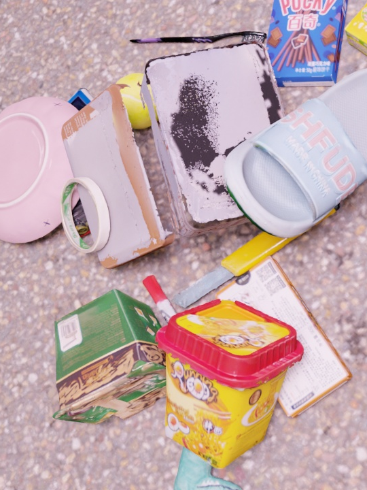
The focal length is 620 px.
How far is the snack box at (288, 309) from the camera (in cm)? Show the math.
Opposite edges: (242, 275), (321, 398)
Actual size across the line of sight ≈ 15.2 cm
Apparent size = sqrt((321 - 242)^2 + (398 - 275)^2) = 146 px
Distance from the camera = focal length * actual size / apparent size = 620 * 15.2 / 146 = 64.5 cm
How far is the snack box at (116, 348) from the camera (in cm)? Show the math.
Opposite edges: (110, 290), (109, 417)
Actual size across the line of sight ≈ 13.4 cm
Apparent size = sqrt((110 - 109)^2 + (417 - 290)^2) = 127 px
Distance from the camera = focal length * actual size / apparent size = 620 * 13.4 / 127 = 65.4 cm
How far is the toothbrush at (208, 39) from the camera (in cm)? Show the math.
Opposite edges: (131, 39), (266, 38)
Actual size across the line of sight ≈ 16.8 cm
Apparent size = sqrt((266 - 131)^2 + (39 - 38)^2) = 135 px
Distance from the camera = focal length * actual size / apparent size = 620 * 16.8 / 135 = 77.2 cm
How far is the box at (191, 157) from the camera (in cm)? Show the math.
Opposite edges: (143, 39), (143, 255)
Actual size across the line of sight ≈ 22.8 cm
Apparent size = 255 - 39 = 216 px
Distance from the camera = focal length * actual size / apparent size = 620 * 22.8 / 216 = 65.4 cm
